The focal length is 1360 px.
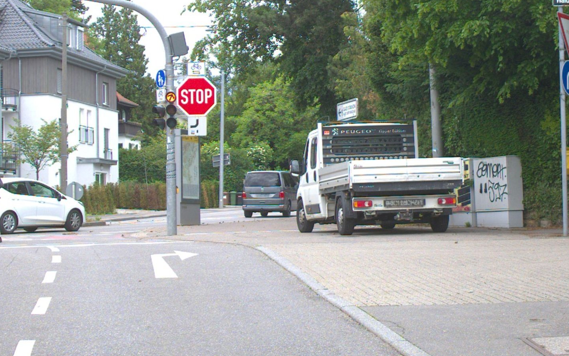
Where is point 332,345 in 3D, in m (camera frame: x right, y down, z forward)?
(0.35, 1.22, 10.01)

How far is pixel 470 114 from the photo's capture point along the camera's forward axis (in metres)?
28.5

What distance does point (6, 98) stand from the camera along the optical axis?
2882 inches

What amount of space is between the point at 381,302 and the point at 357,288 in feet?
3.66

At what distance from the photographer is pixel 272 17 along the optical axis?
1529 inches

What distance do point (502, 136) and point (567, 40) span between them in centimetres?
427

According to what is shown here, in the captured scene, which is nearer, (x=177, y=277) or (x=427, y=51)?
(x=177, y=277)

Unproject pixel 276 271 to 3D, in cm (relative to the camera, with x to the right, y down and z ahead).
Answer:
(-9, 106, 1562)

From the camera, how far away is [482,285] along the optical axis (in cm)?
1369

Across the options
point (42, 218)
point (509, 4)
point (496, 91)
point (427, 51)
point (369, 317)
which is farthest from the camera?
point (42, 218)

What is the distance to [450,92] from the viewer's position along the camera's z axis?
29314 millimetres

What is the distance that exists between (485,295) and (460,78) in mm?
16721

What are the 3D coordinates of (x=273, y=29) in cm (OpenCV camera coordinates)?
(-32, -421, 3872)

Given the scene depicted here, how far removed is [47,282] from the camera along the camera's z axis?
14692 mm

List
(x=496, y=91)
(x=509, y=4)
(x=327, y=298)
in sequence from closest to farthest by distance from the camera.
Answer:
(x=327, y=298)
(x=509, y=4)
(x=496, y=91)

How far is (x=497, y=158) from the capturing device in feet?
90.5

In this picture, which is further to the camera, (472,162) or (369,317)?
(472,162)

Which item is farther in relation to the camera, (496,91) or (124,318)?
(496,91)

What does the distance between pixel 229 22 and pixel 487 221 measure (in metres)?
15.3

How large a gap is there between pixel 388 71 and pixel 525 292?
62.0ft

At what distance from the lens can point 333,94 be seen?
1634 inches

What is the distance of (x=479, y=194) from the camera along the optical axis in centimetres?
2804

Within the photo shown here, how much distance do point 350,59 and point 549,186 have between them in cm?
1078
